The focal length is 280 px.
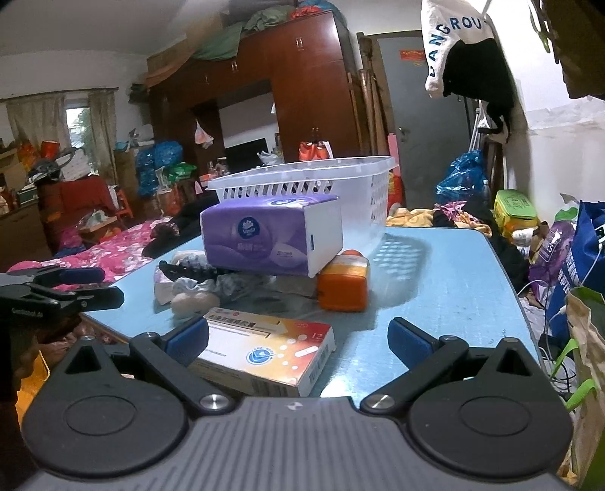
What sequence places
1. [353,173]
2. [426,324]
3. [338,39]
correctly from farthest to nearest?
[338,39], [353,173], [426,324]

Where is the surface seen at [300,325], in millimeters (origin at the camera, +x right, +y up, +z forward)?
(0, -55, 212)

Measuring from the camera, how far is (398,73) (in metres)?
2.134

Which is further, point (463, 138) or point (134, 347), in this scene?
point (463, 138)

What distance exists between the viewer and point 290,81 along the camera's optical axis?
7.576 ft

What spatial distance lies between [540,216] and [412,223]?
1.917ft

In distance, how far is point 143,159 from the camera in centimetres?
288.8

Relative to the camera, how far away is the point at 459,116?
2.089 metres

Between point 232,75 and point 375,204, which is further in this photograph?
point 232,75

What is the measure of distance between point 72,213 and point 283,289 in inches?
118.86

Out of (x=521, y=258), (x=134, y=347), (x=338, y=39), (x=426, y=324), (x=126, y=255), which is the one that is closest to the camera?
(x=134, y=347)

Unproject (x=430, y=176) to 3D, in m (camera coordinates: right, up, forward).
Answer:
(1.223, 0.725, 2.393)

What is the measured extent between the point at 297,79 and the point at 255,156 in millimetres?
996

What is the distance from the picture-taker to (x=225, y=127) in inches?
128.05

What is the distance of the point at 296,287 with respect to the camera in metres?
0.285

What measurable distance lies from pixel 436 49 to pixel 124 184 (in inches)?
142.48

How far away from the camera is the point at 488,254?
12.91 inches

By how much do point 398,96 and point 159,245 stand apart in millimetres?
2341

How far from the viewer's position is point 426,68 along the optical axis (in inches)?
79.18

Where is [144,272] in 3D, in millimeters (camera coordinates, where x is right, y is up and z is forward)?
(-281, -35, 458)

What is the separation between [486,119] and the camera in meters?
1.060

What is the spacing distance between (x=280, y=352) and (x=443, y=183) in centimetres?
159.6

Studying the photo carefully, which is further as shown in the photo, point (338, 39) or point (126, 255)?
point (338, 39)
